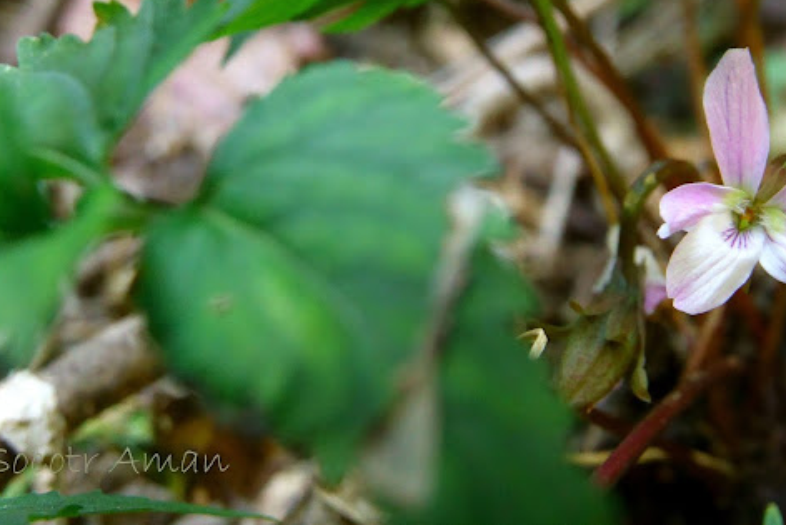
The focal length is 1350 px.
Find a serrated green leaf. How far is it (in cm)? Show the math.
Location: (312, 254)
Opposite edges: (242, 404), (388, 74)
Size in pixels = sqrt((388 - 242)**2 + (404 - 74)**2) = 361 px
Physical size ~ 2.1 cm
Distance from the camera = focal length * physical size / size in pixels = 1350 * 2.1 / 361 = 7.9 cm
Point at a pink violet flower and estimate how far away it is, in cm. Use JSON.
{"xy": [765, 219], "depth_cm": 10.5}
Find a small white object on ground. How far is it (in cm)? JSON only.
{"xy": [25, 415], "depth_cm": 12.1}
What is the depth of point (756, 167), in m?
0.104
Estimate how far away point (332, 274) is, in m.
0.078
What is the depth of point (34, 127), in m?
0.087
